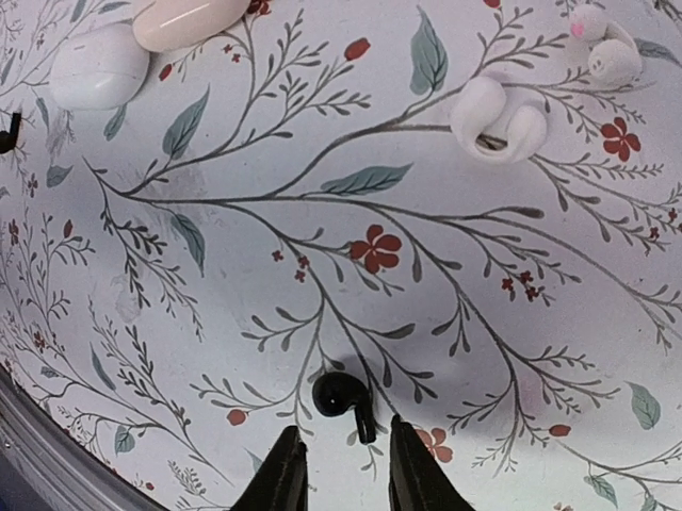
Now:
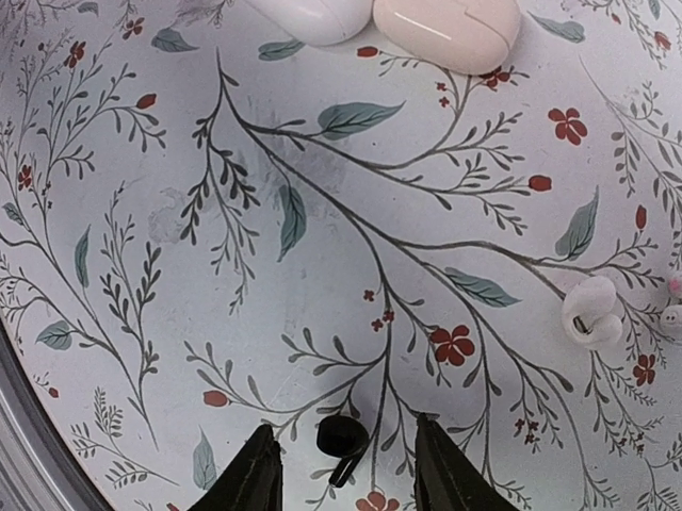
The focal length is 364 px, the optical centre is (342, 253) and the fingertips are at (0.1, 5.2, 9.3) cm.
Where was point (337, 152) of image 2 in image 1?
[188, 163]
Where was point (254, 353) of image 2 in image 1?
[234, 362]
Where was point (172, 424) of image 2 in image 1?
[226, 457]
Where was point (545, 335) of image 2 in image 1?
[465, 179]
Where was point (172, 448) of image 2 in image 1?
[240, 478]
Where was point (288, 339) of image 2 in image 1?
[247, 333]
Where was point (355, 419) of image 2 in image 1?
[341, 371]
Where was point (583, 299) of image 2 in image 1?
[466, 116]
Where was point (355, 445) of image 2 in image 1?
[343, 397]
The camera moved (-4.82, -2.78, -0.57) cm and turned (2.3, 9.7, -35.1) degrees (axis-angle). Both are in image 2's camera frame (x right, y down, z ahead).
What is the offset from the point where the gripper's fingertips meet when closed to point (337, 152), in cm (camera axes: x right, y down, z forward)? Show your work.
Match in image 1: (188, 163)
Lens distortion: large, but it mostly cancels out here
With the camera's turn undone = (188, 163) rotated by (-2.3, -9.7, 35.1) degrees = (200, 77)
Disparity in x = 200 - 337 = -137 px
Pixels from centre = 200 - 342 = -142 px
Depth = (focal length × move right - pixels from centre × move ahead) / disparity = (364 × (-4.82) - (-142) × (-0.57)) / (-137) = (-1754.48 - 80.94) / (-137) = -1835.42 / (-137) = 13.4 cm
Right of the camera = (x - centre x) × depth / focal length = (337 - 342) × 13.4 / 364 = -0.2 cm
Down from the camera = (y - centre y) × depth / focal length = (152 - 253) × 13.4 / 364 = -3.7 cm
From the fingertips = (right, down, depth) - fingertips = (-0.2, -3.7, 13.4) - (0.1, 5.2, 9.3) = (-0.3, -8.9, 4.1) cm
Between the fingers? no
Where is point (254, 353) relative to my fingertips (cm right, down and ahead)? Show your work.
Match in image 1: (234, 362)
Lens distortion: small
With the camera's turn undone = (234, 362) rotated by (-2.3, -9.7, 35.1) degrees = (112, 277)
Disparity in x = 112 - 254 = -142 px
Pixels from centre = 112 - 342 = -230 px
Depth = (focal length × move right - pixels from centre × move ahead) / disparity = (364 × (-4.82) - (-230) × (-0.57)) / (-142) = (-1754.48 - 131.1) / (-142) = -1885.58 / (-142) = 13.3 cm
Right of the camera ≈ -3.3 cm
Down from the camera ≈ 3.8 cm
From the fingertips = (right, down, depth) - fingertips = (-3.3, 3.8, 13.3) - (0.1, 5.2, 9.3) = (-3.4, -1.4, 4.0) cm
Between the fingers? no
